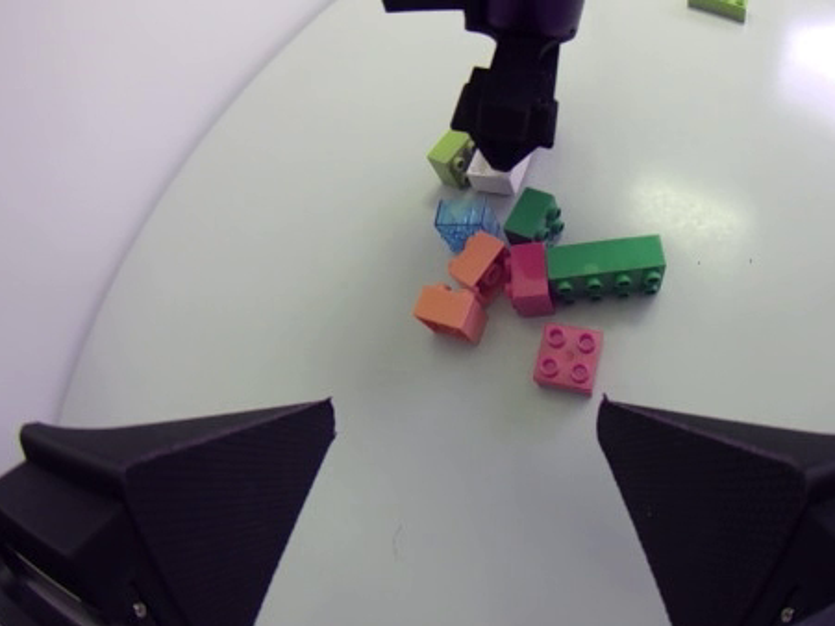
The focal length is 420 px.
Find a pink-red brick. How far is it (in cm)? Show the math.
Location: (569, 358)
Edges: (561, 390), (574, 327)
Span in pixels = √((574 − 561)² + (390 − 327)²) = 64 px
Physical span ≈ 3.4 cm
Distance from the camera = focal length × physical span ÷ span in pixels = 420 × 3.4 ÷ 64 = 22.3 cm
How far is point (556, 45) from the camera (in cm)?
17.8
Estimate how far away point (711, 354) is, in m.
0.20
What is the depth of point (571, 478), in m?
0.20
